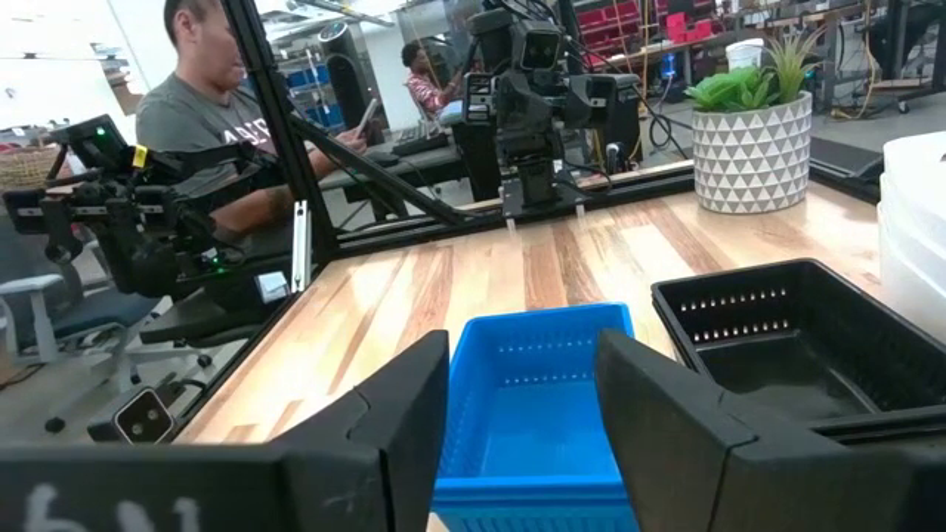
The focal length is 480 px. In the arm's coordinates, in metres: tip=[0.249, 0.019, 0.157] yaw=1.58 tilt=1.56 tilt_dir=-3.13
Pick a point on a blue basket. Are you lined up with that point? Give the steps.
Blue basket: at (526, 356)
Spot straight below the gripper: below the image
Error right in the image ≈ -0.003 m
Error up in the image ≈ 0.210 m
Image right, in the arm's axes = (cos(yaw), sin(yaw)) = (cos(1.58), sin(1.58)) = (-0.009, 1.000)
Image up, in the arm's axes = (-sin(yaw), cos(yaw)) = (-1.000, -0.009)
Move = error right * image right + error up * image up = -0.003 * (-0.009, 1.000) + 0.210 * (-1.000, -0.009) = (-0.210, -0.005) m
Target = tip + move = (0.249, 0.019) + (-0.210, -0.005) = (0.039, 0.014) m
Distance to move = sqrt((-0.210)^2 + (-0.005)^2) = 0.210 m
Lined up (within 0.02 m)? 0.210 >= 0.02, so no
